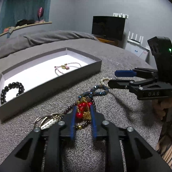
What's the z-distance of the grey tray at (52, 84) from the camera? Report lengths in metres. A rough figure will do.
approximately 0.14 m

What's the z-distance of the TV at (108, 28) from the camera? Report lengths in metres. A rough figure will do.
approximately 1.18 m

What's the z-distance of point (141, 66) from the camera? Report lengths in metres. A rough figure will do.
approximately 0.36 m

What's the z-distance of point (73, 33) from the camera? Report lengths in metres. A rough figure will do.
approximately 0.72 m

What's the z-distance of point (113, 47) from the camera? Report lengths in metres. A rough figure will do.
approximately 0.56 m

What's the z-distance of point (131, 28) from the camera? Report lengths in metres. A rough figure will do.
approximately 0.98 m

